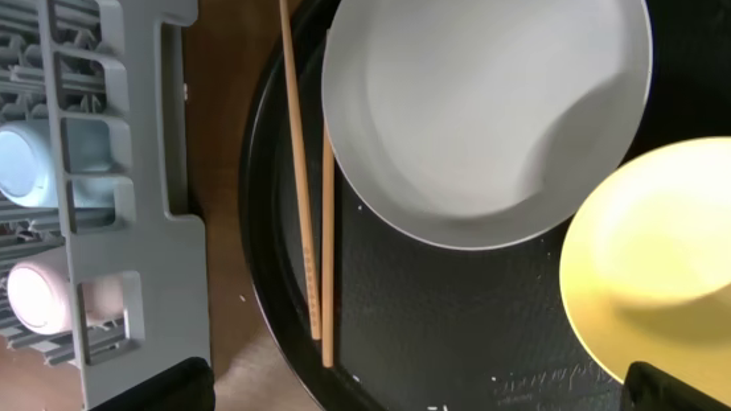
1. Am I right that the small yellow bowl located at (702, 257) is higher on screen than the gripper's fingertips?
Yes.
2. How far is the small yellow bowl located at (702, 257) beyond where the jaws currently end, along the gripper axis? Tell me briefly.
Approximately 4.7 inches.
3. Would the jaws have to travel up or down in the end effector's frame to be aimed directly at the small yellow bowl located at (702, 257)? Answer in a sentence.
You'd move down.
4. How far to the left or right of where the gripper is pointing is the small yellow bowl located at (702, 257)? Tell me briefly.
From here, 5.7 inches right.
